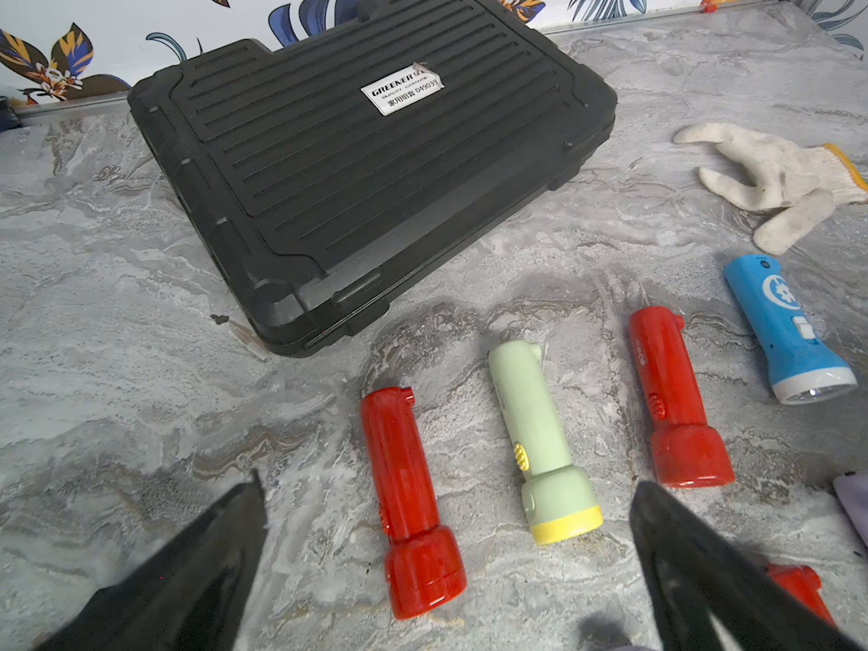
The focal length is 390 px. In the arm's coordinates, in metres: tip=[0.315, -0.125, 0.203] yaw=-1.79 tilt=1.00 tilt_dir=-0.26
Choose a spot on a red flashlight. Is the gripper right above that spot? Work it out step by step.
Red flashlight: pixel (424, 568)
Going straight down, the gripper lands at: (433, 518)
Error right in the image ~ -0.005 m
Error up in the image ~ -0.024 m
Image right, in the arm's axes = (cos(yaw), sin(yaw)) = (cos(-1.79), sin(-1.79)) = (-0.217, -0.976)
Image up, in the arm's axes = (-sin(yaw), cos(yaw)) = (0.976, -0.217)
Move = error right * image right + error up * image up = -0.005 * (-0.217, -0.976) + (-0.024) * (0.976, -0.217) = (-0.022, 0.010) m
Goal = tip + move = (0.315, -0.125) + (-0.022, 0.010) = (0.293, -0.115) m
Length of the move = sqrt((-0.022)**2 + 0.010**2) = 0.024 m
Lined up (within 0.02 m)? 0.024 >= 0.02, so no
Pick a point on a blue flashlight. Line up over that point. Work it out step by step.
Blue flashlight: pixel (810, 374)
Going straight down, the gripper lands at: (433, 518)
Error right in the image ~ 0.273 m
Error up in the image ~ 0.083 m
Image right, in the arm's axes = (cos(yaw), sin(yaw)) = (cos(-1.79), sin(-1.79)) = (-0.217, -0.976)
Image up, in the arm's axes = (-sin(yaw), cos(yaw)) = (0.976, -0.217)
Move = error right * image right + error up * image up = 0.273 * (-0.217, -0.976) + 0.083 * (0.976, -0.217) = (0.022, -0.284) m
Goal = tip + move = (0.315, -0.125) + (0.022, -0.284) = (0.337, -0.409) m
Length of the move = sqrt(0.022**2 + (-0.284)**2) = 0.285 m
Lined up to begin with (within 0.02 m)? 0.285 >= 0.02, so no
